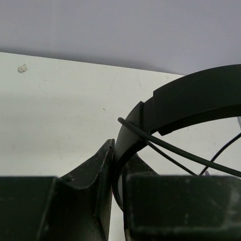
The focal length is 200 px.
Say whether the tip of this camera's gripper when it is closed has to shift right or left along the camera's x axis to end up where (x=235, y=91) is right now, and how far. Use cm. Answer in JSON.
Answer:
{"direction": "right", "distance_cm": 4.0}

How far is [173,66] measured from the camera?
0.755 meters

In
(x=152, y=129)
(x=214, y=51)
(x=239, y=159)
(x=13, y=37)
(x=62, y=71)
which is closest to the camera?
(x=152, y=129)

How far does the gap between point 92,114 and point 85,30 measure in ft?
0.789

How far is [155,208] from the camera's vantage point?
0.101 ft

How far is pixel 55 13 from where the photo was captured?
1.608ft

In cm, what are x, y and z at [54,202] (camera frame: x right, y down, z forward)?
(-1.3, 1.6, 3.8)

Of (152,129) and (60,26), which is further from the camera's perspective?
(60,26)

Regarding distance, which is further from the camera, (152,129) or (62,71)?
(62,71)

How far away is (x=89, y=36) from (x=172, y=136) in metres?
0.417

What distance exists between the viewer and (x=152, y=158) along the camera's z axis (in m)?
0.628

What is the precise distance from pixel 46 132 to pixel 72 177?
50.3 cm

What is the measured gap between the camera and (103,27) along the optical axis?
544 millimetres

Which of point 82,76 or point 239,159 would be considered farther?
point 239,159

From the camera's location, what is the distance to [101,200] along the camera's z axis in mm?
74

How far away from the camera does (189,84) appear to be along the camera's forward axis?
0.250ft

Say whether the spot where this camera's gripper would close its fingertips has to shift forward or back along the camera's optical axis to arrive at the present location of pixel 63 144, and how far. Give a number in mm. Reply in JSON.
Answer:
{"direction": "forward", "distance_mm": 401}

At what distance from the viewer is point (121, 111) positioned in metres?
0.650

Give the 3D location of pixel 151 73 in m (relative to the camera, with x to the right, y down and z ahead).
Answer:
(0.118, -0.181, 0.751)

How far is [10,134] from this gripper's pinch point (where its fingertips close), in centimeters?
46.3

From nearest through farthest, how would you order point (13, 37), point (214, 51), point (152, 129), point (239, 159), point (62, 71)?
point (152, 129) < point (13, 37) < point (62, 71) < point (214, 51) < point (239, 159)

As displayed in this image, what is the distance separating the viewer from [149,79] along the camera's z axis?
29.03 inches

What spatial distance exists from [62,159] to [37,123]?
4.79 inches

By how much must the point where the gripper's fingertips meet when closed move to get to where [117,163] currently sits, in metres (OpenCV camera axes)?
(0.000, 0.004, -0.049)

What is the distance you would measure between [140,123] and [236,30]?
678mm

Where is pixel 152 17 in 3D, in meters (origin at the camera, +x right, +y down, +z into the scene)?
(0.084, -0.276, 0.524)

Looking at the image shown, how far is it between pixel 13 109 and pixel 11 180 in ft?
1.883
